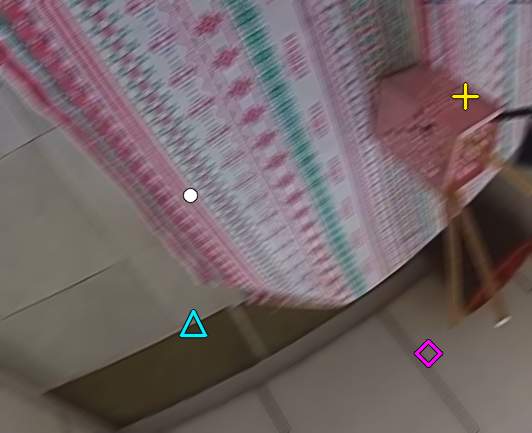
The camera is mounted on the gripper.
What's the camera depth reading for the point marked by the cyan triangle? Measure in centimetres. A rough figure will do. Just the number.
100

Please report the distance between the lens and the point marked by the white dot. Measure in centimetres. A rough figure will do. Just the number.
36

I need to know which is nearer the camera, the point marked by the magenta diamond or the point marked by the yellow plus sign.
point marked by the yellow plus sign

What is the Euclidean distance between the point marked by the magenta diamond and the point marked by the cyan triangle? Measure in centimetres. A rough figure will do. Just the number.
66

